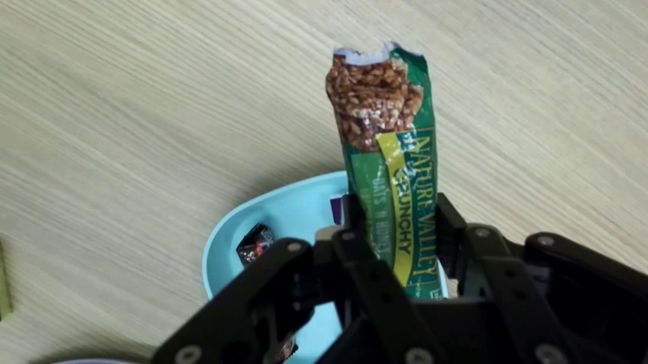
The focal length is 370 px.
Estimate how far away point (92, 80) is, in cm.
28.4
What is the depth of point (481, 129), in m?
0.306
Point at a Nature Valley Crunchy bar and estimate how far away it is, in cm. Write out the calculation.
Location: (378, 89)
Edge pixels: (349, 178), (436, 168)
Size in pixels = sqrt((436 - 349)^2 + (178 - 168)^2) = 88 px
Actual size: about 3.6 cm
Distance = focal length * actual size / size in pixels = 370 * 3.6 / 88 = 15.1 cm
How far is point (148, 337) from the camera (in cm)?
33.5
